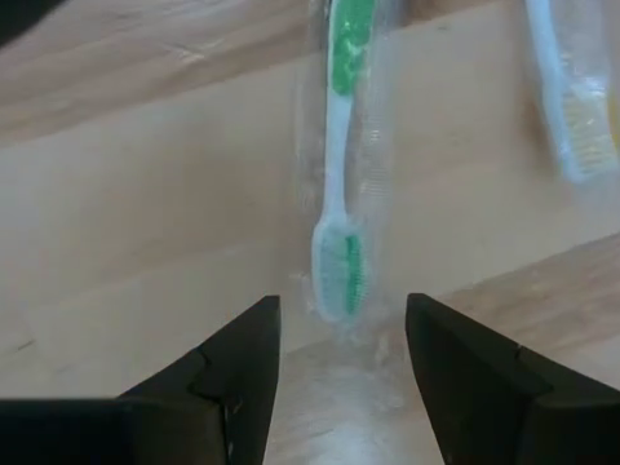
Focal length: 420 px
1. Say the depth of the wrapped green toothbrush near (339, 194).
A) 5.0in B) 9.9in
A
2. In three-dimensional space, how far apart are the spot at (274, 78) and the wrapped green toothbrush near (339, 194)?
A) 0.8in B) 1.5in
B
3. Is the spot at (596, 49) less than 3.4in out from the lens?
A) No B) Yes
A
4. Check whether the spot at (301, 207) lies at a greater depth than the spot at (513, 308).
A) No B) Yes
A
